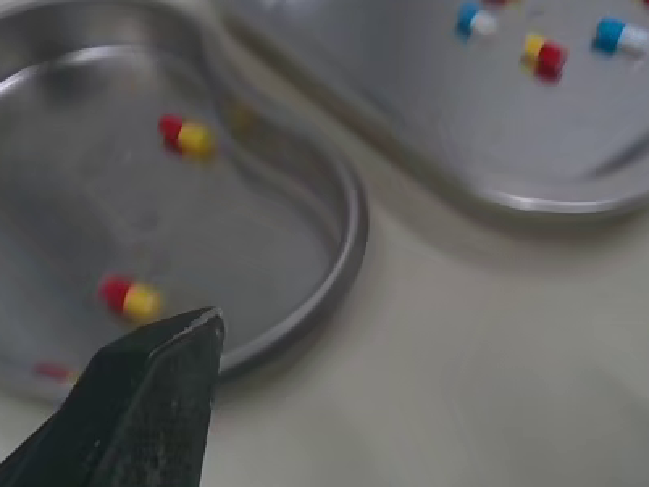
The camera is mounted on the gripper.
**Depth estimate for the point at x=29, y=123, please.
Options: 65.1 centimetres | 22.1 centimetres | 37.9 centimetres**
22.1 centimetres

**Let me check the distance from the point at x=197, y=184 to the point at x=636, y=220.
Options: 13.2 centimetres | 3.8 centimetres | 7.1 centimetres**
13.2 centimetres

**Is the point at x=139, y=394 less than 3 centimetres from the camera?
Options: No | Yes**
No

